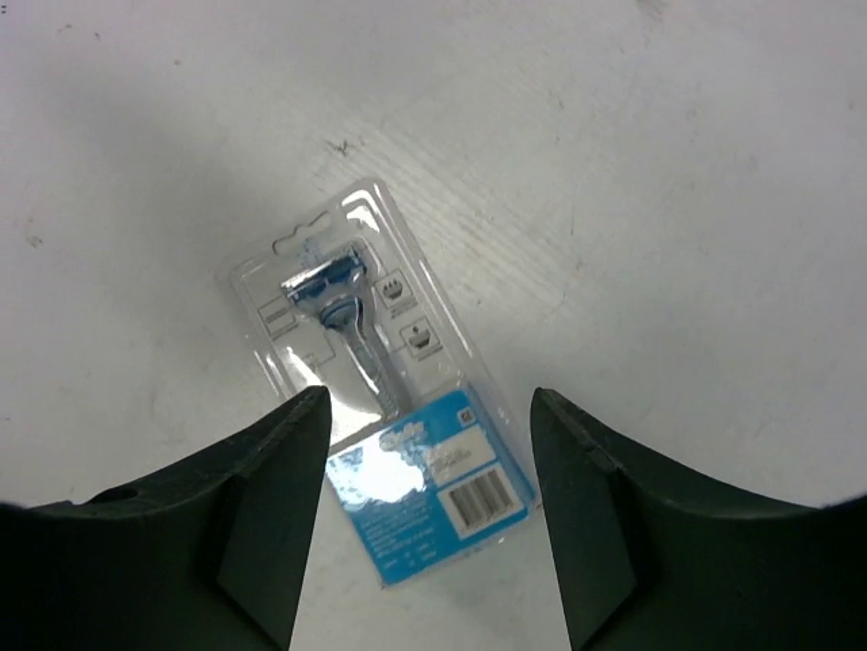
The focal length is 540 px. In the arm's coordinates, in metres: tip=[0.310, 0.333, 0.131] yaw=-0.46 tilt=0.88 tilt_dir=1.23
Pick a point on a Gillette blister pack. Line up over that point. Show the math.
Gillette blister pack: at (347, 312)
Spot straight below the gripper: (460, 361)
Gap right in the image ≈ -0.061 m
Gap up in the image ≈ 0.026 m
Image right, in the arm's axes = (cos(yaw), sin(yaw)) = (cos(-0.46), sin(-0.46)) = (0.896, -0.444)
Image up, in the arm's axes = (-sin(yaw), cos(yaw)) = (0.444, 0.896)
Move = gap right × image right + gap up × image up = -0.061 × (0.896, -0.444) + 0.026 × (0.444, 0.896) = (-0.043, 0.050) m
Goal = tip + move = (0.310, 0.333) + (-0.043, 0.050) = (0.267, 0.383) m
Distance to move = √((-0.043)² + 0.050²) = 0.066 m
Lined up before the move (within 0.02 m)? 0.066 ≥ 0.02, so no
